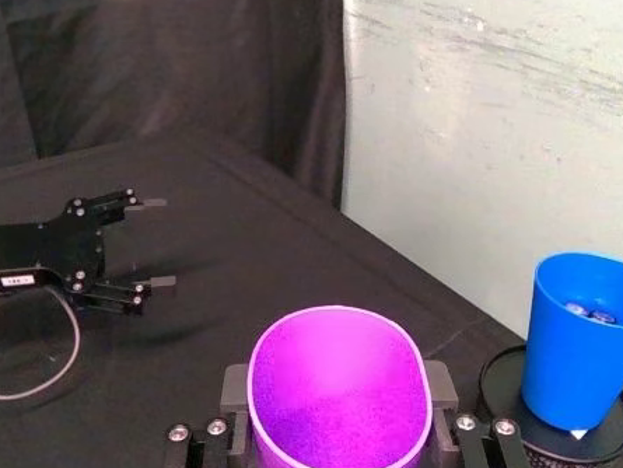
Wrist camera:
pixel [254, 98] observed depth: 932mm
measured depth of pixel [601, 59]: 623mm
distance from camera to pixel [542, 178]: 739mm
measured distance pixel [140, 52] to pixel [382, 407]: 767mm
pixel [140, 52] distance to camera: 807mm
